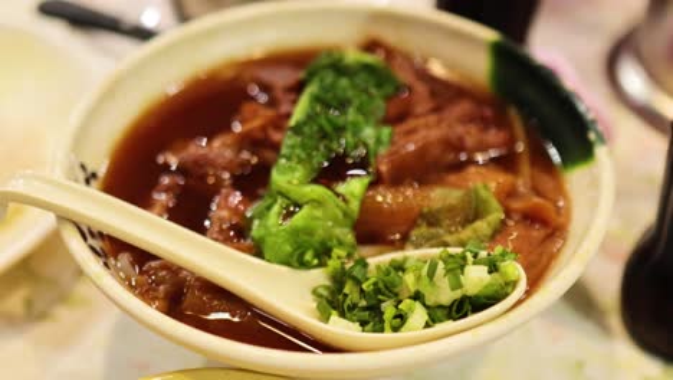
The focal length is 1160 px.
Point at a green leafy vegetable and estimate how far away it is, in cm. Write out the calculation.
Position in the image: (314, 144)
Endpoints: (288, 262), (360, 52)
Size in pixels = sqrt((360 - 288)^2 + (262 - 52)^2) = 222 px
Physical size ≈ 7.5 cm
Depth = focal length * physical size / size in pixels = 1160 * 7.5 / 222 = 39.2 cm
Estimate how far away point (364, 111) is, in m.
0.41
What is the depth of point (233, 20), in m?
0.44
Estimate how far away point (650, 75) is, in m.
0.49
